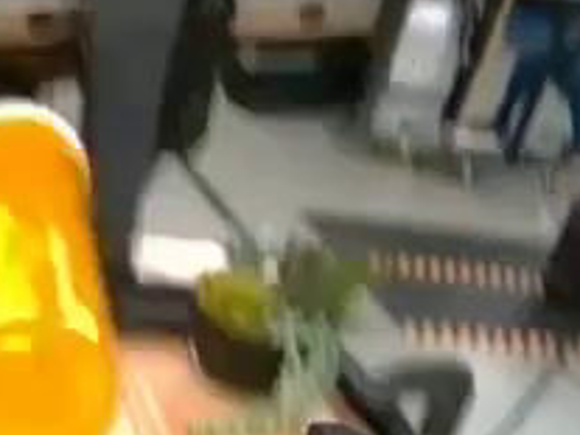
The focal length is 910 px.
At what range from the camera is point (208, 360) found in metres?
0.668

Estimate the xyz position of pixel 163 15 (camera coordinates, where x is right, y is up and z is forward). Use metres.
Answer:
(-0.023, 0.037, 0.169)

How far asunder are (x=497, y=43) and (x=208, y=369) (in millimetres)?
4695

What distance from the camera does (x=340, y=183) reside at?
172.94 inches

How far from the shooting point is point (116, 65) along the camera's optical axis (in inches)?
6.31

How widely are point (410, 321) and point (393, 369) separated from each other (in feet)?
8.023

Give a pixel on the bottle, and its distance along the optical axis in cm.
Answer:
[21,324], 10.6 cm

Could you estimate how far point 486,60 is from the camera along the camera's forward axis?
16.983ft

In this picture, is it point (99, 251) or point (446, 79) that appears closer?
point (99, 251)

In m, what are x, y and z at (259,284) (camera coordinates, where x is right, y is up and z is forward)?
(-0.024, -0.049, 0.669)

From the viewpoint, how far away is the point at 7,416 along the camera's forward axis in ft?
0.338

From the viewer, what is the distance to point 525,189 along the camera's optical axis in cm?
513.4

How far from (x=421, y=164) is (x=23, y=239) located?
499.3cm

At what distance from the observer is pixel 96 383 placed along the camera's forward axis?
0.107 m

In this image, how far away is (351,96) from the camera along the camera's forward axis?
0.236 m

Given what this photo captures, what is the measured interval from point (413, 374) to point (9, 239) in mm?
600
